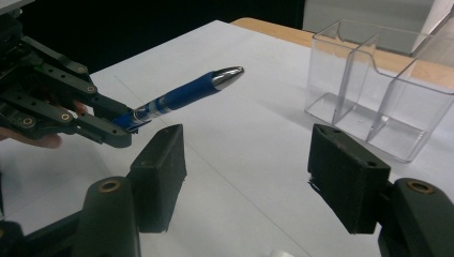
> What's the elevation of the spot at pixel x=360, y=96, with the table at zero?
Roughly 5.6 cm.
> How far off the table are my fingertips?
Roughly 12.5 cm.
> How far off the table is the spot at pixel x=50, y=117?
Roughly 11.6 cm.
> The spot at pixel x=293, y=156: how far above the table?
Roughly 0.0 cm.
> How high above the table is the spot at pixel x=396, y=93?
Roughly 7.3 cm.
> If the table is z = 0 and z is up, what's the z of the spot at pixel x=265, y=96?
Roughly 0.0 cm.
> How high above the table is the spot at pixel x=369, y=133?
Roughly 1.6 cm.
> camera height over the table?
Roughly 20.8 cm.
